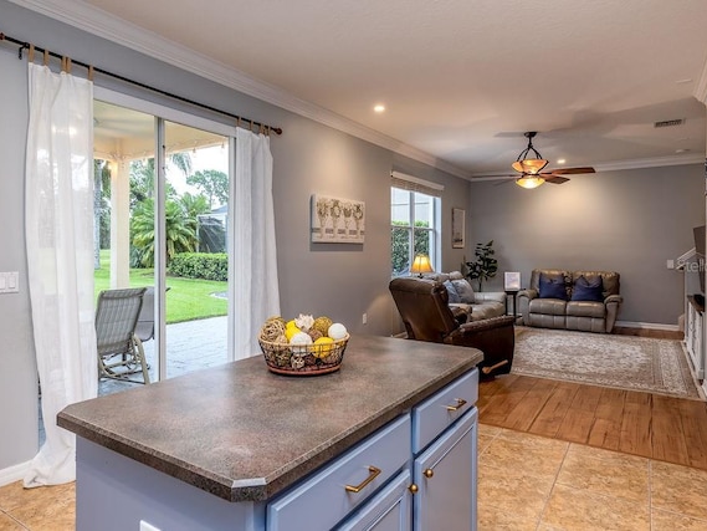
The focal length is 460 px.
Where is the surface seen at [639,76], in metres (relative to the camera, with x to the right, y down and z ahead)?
(2.33, -1.54, 3.78)

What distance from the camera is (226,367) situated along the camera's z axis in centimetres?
161

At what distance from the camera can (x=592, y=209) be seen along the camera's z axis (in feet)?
25.5

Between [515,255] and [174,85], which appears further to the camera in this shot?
[515,255]

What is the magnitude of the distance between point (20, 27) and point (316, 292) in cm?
307

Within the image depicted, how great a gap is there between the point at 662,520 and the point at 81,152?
3.65m

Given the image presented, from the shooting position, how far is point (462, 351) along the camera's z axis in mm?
1856

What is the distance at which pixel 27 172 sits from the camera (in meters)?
2.52

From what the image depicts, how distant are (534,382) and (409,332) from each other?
4.43ft

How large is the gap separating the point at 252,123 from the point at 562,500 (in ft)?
11.4

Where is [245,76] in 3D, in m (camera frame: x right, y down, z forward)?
(-0.89, -1.56, 3.82)

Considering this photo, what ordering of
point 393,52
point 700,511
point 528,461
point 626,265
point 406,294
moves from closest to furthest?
point 700,511 → point 528,461 → point 393,52 → point 406,294 → point 626,265

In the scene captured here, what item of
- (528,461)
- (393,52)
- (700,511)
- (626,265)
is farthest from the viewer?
(626,265)

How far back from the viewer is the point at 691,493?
246 centimetres

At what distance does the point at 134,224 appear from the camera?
3227 millimetres

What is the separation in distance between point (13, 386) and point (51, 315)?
0.42 meters

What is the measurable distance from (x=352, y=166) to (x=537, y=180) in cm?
223

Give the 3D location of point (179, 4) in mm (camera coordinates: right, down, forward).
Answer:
(-1024, -1536, 2727)

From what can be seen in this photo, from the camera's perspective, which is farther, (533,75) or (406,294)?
(406,294)

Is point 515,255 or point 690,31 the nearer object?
point 690,31

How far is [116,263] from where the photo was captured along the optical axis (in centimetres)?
310

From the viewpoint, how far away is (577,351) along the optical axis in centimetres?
571

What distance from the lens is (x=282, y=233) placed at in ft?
14.2
